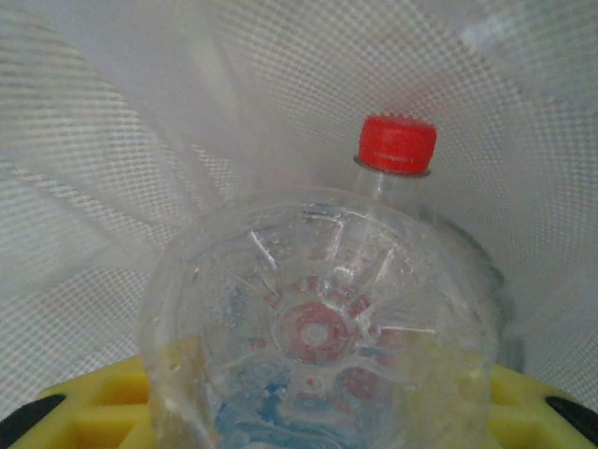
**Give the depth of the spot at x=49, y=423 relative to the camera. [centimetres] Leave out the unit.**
5.9

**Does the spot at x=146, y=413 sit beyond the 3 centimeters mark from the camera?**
Yes

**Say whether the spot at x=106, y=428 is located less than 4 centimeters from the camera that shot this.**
No

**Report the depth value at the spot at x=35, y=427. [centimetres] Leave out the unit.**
5.8

